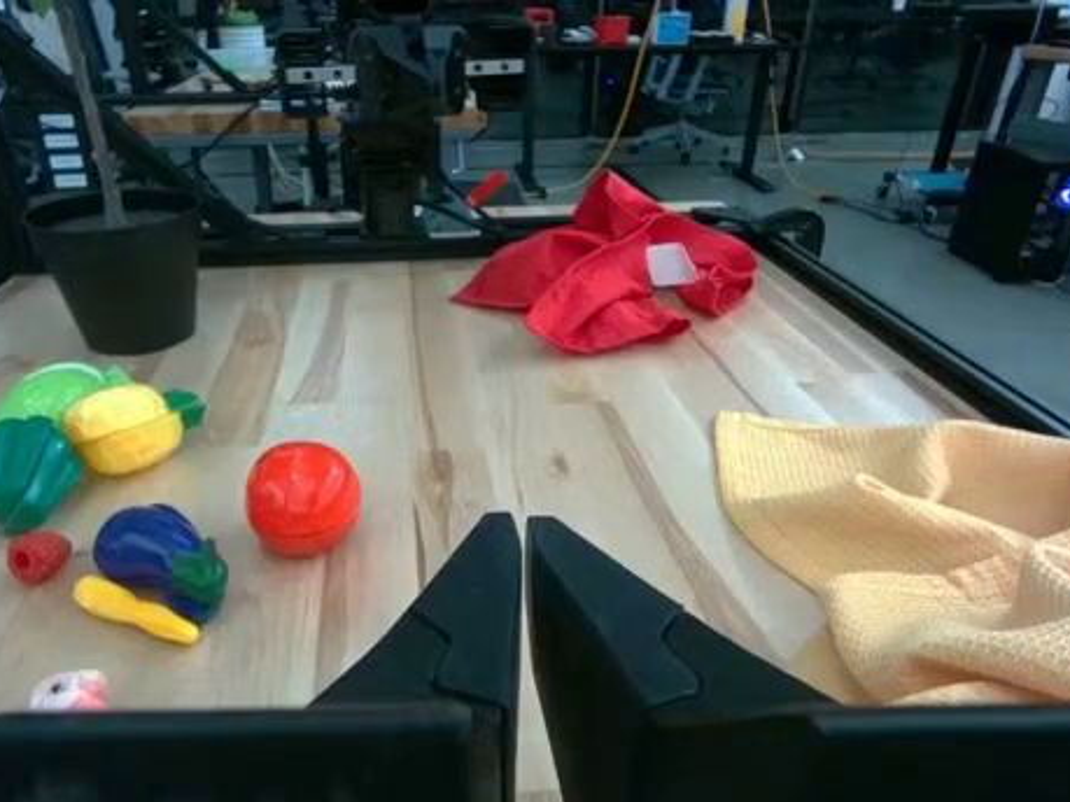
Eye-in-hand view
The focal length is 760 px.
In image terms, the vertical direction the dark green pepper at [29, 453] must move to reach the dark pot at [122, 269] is up.
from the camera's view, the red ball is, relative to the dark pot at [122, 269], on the right.
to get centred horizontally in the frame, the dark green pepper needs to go right.
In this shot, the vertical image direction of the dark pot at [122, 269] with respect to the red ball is up.
